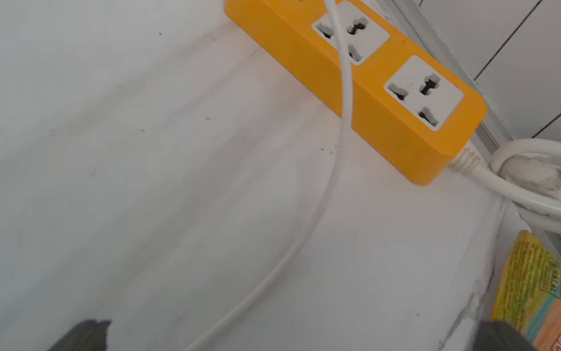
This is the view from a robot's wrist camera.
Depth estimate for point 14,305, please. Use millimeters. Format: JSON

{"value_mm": 176}

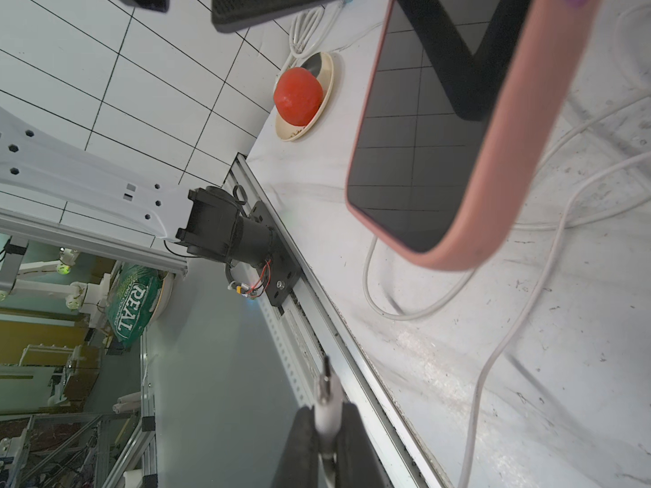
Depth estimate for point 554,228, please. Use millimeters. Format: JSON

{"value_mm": 219}

